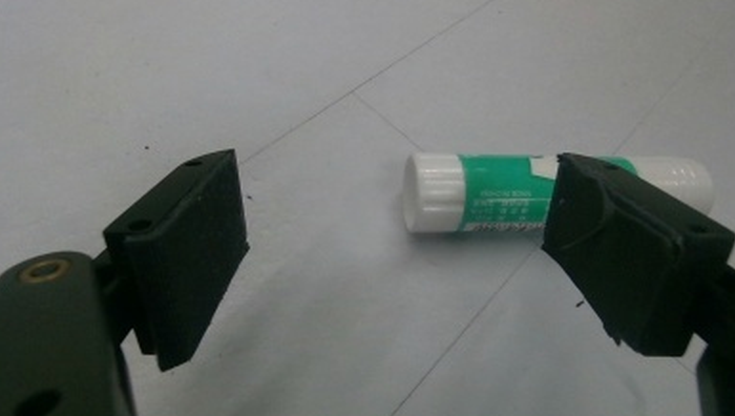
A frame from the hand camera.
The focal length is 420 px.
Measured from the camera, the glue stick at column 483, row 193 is 125 millimeters away.
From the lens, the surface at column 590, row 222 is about 86 millimeters away.
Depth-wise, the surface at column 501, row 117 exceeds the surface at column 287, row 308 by 47 millimeters.
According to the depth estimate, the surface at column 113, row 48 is 167 millimeters from the camera.
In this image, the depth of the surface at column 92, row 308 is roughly 61 millimeters.
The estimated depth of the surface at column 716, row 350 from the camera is 65 millimeters.
